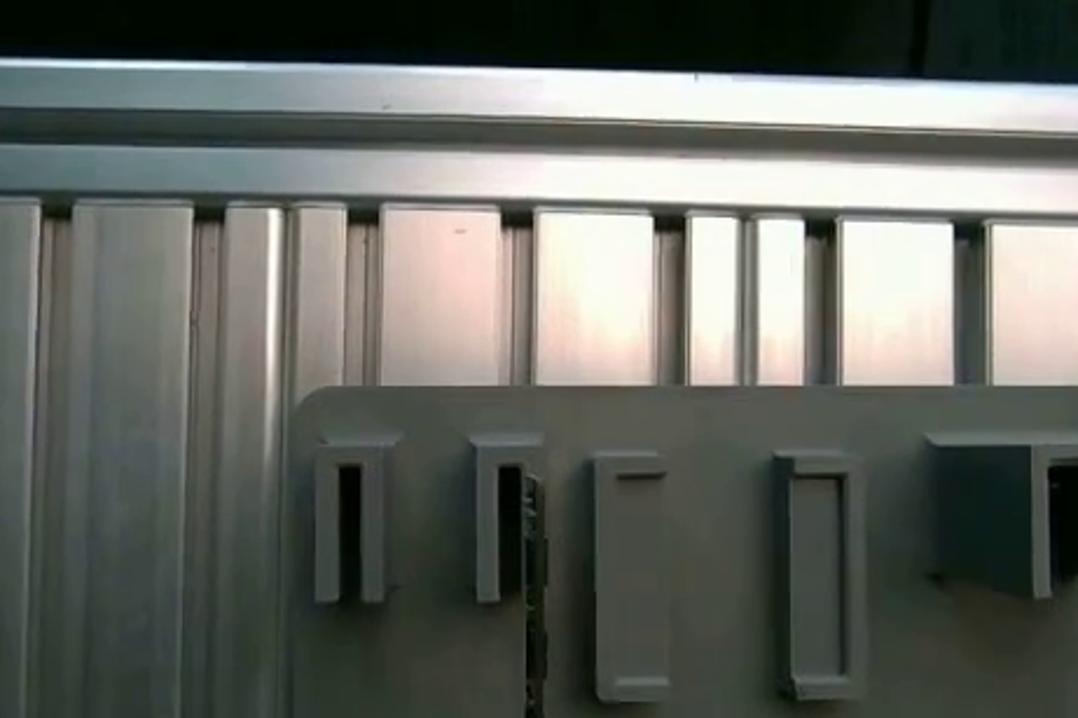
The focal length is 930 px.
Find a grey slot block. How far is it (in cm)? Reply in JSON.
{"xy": [821, 485], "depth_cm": 22.3}
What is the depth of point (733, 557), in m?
0.230
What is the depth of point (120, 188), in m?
0.235
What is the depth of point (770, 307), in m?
0.238
